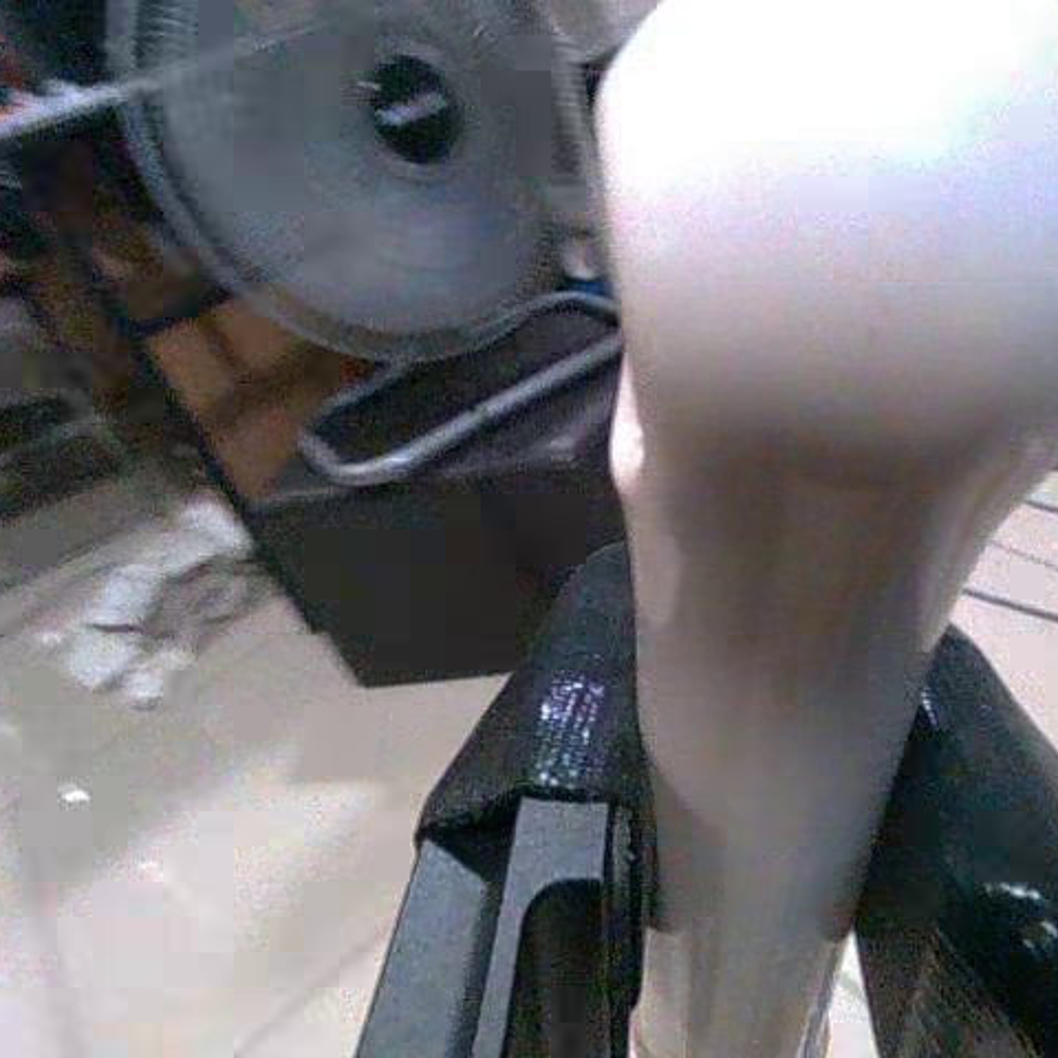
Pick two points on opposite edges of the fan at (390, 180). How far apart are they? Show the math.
Real size ≈ 36.8 cm
Endpoints: (146, 180), (549, 180)
Size in the image = 549 - 146 = 403 px
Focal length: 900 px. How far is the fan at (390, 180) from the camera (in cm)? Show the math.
Distance = focal length × real size / size in the image = 900 × 36.8 / 403 = 82.2 cm
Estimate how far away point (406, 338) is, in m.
0.868
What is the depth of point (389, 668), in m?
1.044
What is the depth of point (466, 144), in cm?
84.3
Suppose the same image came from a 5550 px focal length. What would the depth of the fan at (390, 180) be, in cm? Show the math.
Distance = focal length × real size / size in the image = 5550 × 36.8 / 403 = 506.8 cm
